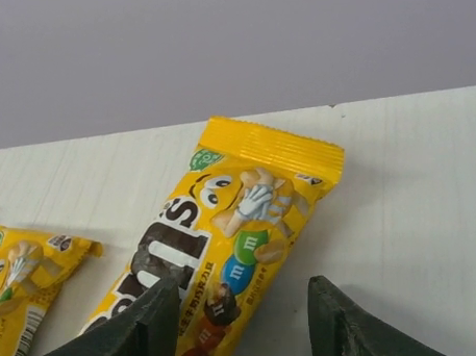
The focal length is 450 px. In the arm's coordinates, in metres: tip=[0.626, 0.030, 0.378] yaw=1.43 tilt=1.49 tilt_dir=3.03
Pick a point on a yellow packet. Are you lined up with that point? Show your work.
Yellow packet: at (219, 237)
Going straight down, the gripper lands at: (243, 283)
Offset right in the image ≈ -0.004 m
Offset up in the image ≈ 0.012 m
Image right, in the arm's axes = (cos(yaw), sin(yaw)) = (cos(1.43), sin(1.43)) = (0.140, 0.990)
Image up, in the arm's axes = (-sin(yaw), cos(yaw)) = (-0.990, 0.140)
Move = offset right × image right + offset up × image up = -0.004 × (0.140, 0.990) + 0.012 × (-0.990, 0.140) = (-0.012, -0.002) m
Goal = tip + move = (0.626, 0.030) + (-0.012, -0.002) = (0.614, 0.028) m
Distance to move = √((-0.012)² + (-0.002)²) = 0.012 m
Lined up (within 0.02 m)? 0.012 < 0.02, so yes
